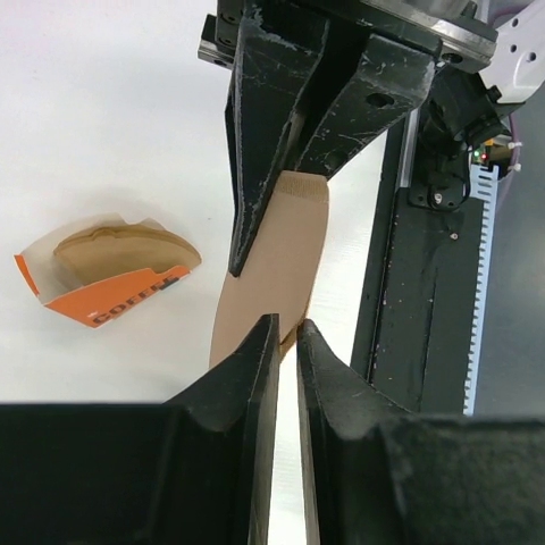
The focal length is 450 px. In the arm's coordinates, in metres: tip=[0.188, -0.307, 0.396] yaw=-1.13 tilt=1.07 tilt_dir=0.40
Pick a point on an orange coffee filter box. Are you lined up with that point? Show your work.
Orange coffee filter box: pixel (99, 266)
Going straight down, the gripper lands at: (285, 330)
Gap right in the picture ≈ -0.161 m
Gap up in the picture ≈ 0.081 m
Picture right, in the arm's axes = (cos(yaw), sin(yaw)) = (cos(-1.13), sin(-1.13)) = (0.427, -0.904)
Picture up, in the arm's axes = (-sin(yaw), cos(yaw)) = (0.904, 0.427)
Move = gap right · picture right + gap up · picture up = -0.161 · (0.427, -0.904) + 0.081 · (0.904, 0.427) = (0.004, 0.180) m
New position = tip + move = (0.188, -0.307) + (0.004, 0.180) = (0.192, -0.127) m
Distance to move = √(0.004² + 0.180²) = 0.180 m
Lined up (within 0.02 m)? 0.180 ≥ 0.02, so no
